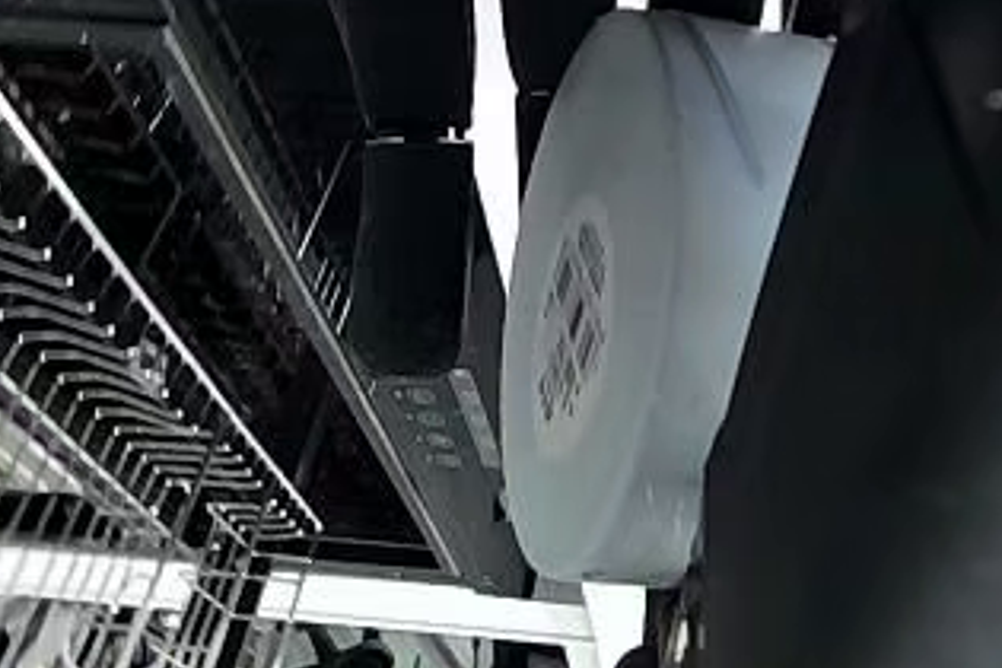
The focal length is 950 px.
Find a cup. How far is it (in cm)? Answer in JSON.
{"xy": [631, 287], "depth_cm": 8.9}
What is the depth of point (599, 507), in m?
0.09
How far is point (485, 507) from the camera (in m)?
0.63
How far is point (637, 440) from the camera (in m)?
0.08
